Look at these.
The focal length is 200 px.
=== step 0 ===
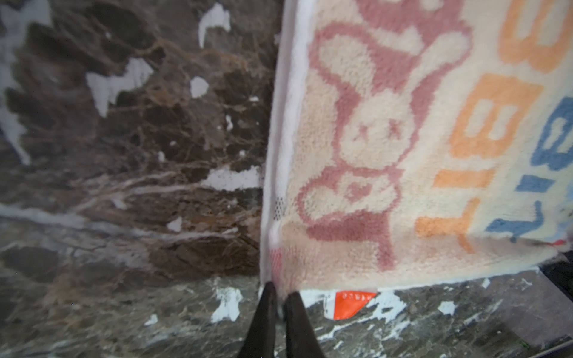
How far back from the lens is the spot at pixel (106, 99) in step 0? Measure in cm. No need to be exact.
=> 6 cm
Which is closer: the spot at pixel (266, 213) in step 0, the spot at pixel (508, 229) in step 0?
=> the spot at pixel (266, 213) in step 0
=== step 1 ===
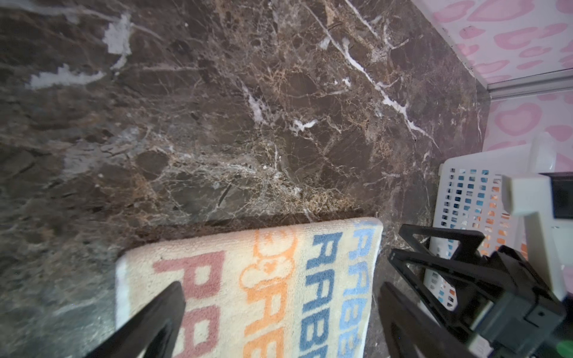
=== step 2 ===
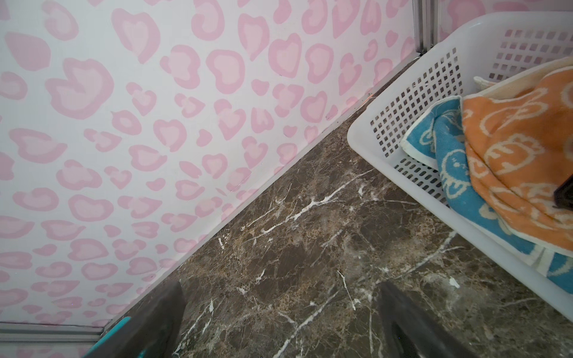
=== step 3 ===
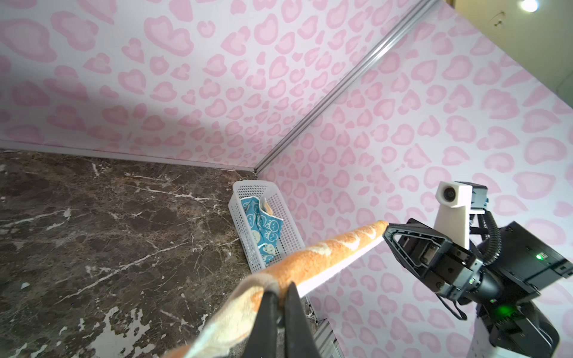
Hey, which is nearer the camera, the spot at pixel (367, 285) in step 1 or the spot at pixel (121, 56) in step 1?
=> the spot at pixel (121, 56) in step 1
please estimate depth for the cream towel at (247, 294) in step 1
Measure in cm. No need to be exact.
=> 16 cm
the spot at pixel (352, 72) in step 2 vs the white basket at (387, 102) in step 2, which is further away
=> the spot at pixel (352, 72) in step 2
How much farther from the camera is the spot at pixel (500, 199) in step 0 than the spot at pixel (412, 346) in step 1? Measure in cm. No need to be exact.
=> 3 cm
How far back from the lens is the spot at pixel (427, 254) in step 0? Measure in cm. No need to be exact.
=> 10 cm
